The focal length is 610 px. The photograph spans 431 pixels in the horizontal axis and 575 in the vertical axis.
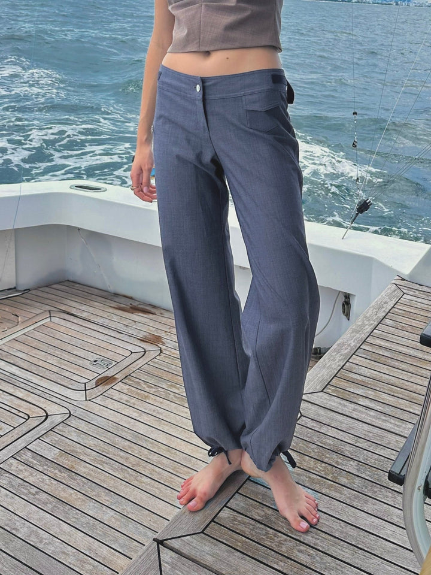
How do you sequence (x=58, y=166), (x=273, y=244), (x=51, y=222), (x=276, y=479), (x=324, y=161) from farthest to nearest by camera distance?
(x=324, y=161), (x=58, y=166), (x=51, y=222), (x=276, y=479), (x=273, y=244)

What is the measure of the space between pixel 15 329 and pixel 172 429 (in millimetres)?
932

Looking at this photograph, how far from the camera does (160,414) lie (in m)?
1.84

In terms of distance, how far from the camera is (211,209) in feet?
3.05

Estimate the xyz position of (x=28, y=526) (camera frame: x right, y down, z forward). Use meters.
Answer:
(-0.42, 0.53, 1.36)

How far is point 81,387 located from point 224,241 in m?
1.19

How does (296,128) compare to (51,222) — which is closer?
(51,222)

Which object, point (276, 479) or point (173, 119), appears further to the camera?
point (276, 479)

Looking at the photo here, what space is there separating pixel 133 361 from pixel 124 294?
63cm

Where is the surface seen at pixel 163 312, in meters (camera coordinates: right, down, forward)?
(-0.22, 0.11, 2.61)

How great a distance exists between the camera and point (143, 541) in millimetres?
1323

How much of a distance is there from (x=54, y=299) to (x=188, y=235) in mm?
1862

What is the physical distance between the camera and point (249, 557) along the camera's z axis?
0.97 metres

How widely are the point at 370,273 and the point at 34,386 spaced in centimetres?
121

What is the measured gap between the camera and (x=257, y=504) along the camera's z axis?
1083 millimetres

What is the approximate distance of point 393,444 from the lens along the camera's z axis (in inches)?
50.4

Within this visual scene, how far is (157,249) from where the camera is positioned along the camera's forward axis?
264cm

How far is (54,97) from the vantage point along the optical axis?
281 inches

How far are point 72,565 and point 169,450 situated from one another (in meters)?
0.46

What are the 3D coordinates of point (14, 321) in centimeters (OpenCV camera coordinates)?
(-81, 14, 243)

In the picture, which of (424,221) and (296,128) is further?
(296,128)

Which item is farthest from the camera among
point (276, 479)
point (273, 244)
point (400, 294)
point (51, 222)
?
point (51, 222)

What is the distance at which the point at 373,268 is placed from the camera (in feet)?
7.00
